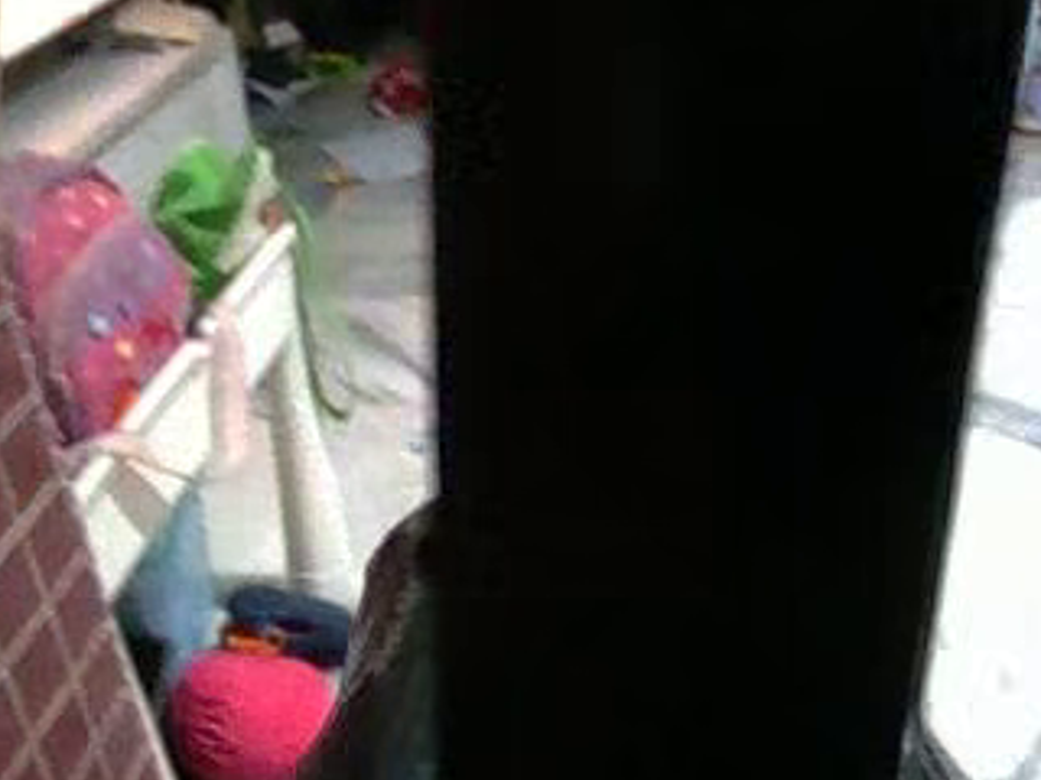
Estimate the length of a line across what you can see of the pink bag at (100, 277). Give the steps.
True size ≈ 17.4 cm
Endpoints: (67, 165), (136, 399)
Size in the image = √((136 - 67)² + (399 - 165)²) = 244 px
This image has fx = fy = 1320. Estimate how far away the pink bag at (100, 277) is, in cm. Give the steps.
Distance from the camera = focal length · true size / size in the image = 1320 · 17.4 / 244 = 94.1 cm
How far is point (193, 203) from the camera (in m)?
1.085
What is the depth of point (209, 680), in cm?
112.7
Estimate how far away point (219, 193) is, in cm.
106.2
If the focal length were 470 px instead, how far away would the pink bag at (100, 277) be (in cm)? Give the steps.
Distance from the camera = focal length · true size / size in the image = 470 · 17.4 / 244 = 33.5 cm
